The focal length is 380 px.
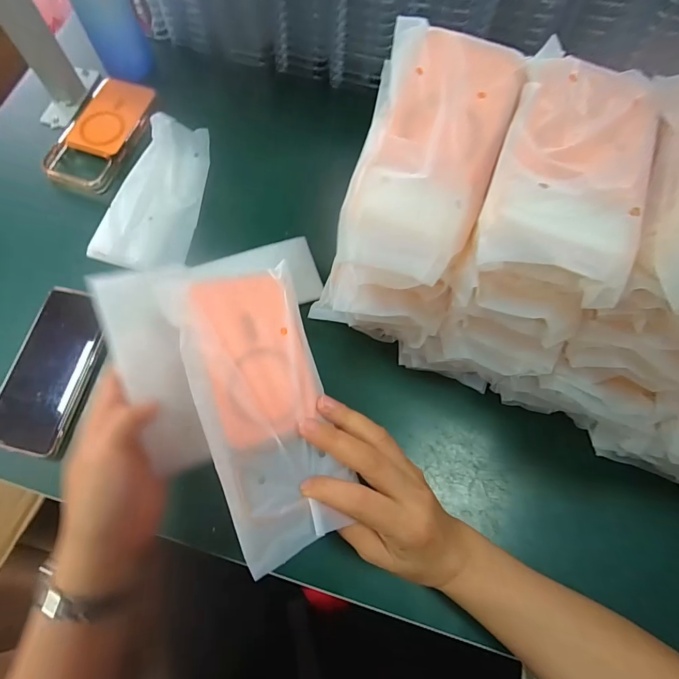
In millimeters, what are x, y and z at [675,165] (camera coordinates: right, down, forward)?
(187, -98, 235)

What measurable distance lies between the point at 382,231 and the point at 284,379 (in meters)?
0.12

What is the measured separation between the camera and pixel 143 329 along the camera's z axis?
273mm

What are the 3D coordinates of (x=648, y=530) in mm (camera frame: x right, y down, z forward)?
(344, 217, 456)

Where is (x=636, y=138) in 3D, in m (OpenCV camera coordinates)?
(0.180, -0.123, 0.254)

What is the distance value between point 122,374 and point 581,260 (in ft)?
0.97

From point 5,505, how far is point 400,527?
40.9cm

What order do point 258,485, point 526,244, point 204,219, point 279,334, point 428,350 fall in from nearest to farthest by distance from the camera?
point 526,244, point 258,485, point 279,334, point 428,350, point 204,219

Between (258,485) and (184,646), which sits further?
(184,646)

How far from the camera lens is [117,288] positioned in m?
0.26

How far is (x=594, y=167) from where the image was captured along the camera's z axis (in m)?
0.23

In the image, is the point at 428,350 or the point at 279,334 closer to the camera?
the point at 279,334

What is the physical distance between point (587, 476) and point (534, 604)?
29.2cm

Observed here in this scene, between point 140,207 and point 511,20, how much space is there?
0.42 metres

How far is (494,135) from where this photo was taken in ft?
0.89

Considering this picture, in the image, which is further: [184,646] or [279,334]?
[184,646]

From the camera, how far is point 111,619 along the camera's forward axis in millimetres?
247

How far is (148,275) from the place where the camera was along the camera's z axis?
273mm

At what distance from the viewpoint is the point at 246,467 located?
9.08 inches

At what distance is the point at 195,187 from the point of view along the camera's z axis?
0.41 meters

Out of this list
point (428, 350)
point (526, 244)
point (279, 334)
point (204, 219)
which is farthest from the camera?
point (204, 219)

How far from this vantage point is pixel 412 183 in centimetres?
24.4

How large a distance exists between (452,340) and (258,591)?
0.43m
